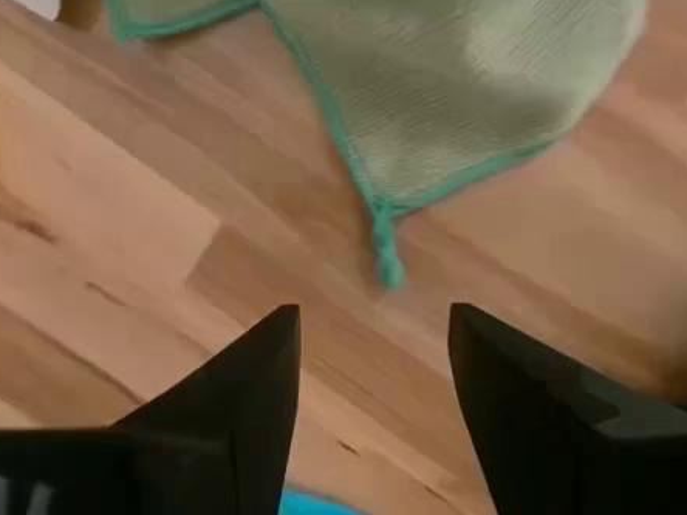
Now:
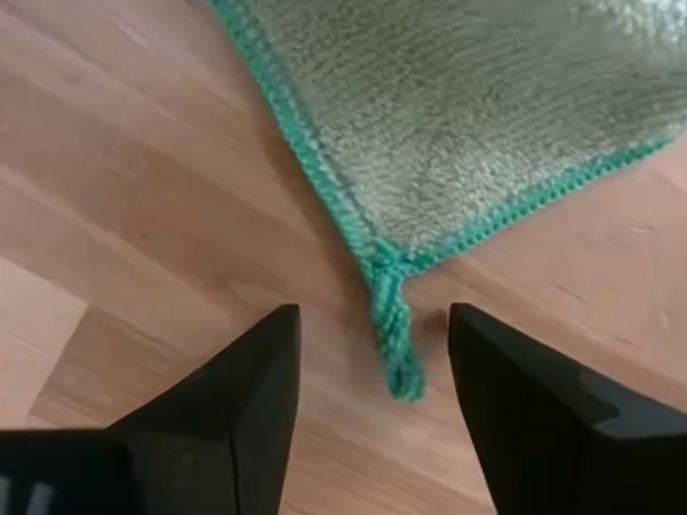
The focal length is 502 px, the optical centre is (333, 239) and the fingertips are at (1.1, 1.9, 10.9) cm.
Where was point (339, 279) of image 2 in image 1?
[356, 216]
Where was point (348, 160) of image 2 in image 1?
[364, 147]
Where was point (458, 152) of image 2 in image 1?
[424, 146]
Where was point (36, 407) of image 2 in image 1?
[189, 281]
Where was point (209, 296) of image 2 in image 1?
[288, 223]
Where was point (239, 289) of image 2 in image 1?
[306, 221]
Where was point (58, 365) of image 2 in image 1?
[204, 257]
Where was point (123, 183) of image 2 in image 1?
[248, 157]
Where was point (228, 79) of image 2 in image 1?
[307, 109]
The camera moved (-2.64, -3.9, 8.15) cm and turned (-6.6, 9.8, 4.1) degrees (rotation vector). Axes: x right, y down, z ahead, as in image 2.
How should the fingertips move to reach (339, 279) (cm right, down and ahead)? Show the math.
Same point in image 1: (356, 216)
Lens distortion: small
With the camera's turn undone = (356, 216) rotated by (6.6, -9.8, -4.1) degrees = (266, 159)
Shift in y = 159 - 279 = -120 px
Pixels from centre = 159 - 239 = -80 px
Depth = (focal length * move down - pixels from centre * move ahead) / shift = (502 * (-3.9) - (-80) * 8.15) / (-120) = (-1957.8 - (-652)) / (-120) = -1305.8 / (-120) = 10.9 cm
Right of the camera = (x - centre x) * depth / focal length = (339 - 333) * 10.9 / 502 = 0.1 cm
Down from the camera = (y - centre y) * depth / focal length = (279 - 239) * 10.9 / 502 = 0.9 cm
From the fingertips = (right, down, depth) - fingertips = (0.1, 0.9, 10.9) - (1.1, 1.9, 10.9) = (-1.0, -1.0, 0.0) cm
Would closing now pinch that exact spot? yes
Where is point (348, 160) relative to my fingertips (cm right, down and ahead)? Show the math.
Same point in image 1: (364, 147)
Lens distortion: small
With the camera's turn undone = (364, 147) rotated by (6.6, -9.8, -4.1) degrees = (268, 86)
Shift in x = 268 - 348 = -80 px
Pixels from centre = 268 - 333 = -65 px
Depth = (focal length * move right - pixels from centre * move ahead) / shift = (502 * (-2.64) - (-65) * 8.15) / (-80) = (-1325.28 - (-529.75)) / (-80) = -795.53 / (-80) = 9.9 cm
Right of the camera = (x - centre x) * depth / focal length = (348 - 333) * 9.9 / 502 = 0.3 cm
Down from the camera = (y - centre y) * depth / focal length = (160 - 239) * 9.9 / 502 = -1.6 cm
From the fingertips = (right, down, depth) - fingertips = (0.3, -1.6, 9.9) - (1.1, 1.9, 10.9) = (-0.8, -3.5, -1.0) cm
Would closing now pinch that exact spot? no
